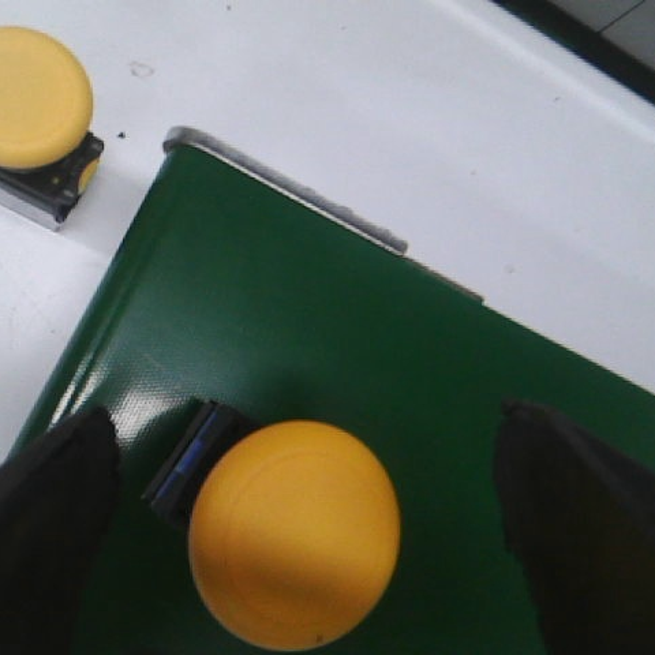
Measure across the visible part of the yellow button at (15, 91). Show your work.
Real size ≈ 3.8 cm
Edge pixels: (15, 27), (15, 168)
Size in the image = 168 − 27 = 141 px
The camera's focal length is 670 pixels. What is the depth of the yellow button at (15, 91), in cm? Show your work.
Depth = focal length × real size ÷ size in the image = 670 × 3.8 ÷ 141 = 18.1 cm
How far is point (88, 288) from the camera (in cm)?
24.9
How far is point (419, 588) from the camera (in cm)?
20.7
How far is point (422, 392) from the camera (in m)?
0.216
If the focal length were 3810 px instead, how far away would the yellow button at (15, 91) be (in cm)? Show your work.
Depth = focal length × real size ÷ size in the image = 3810 × 3.8 ÷ 141 = 102.7 cm
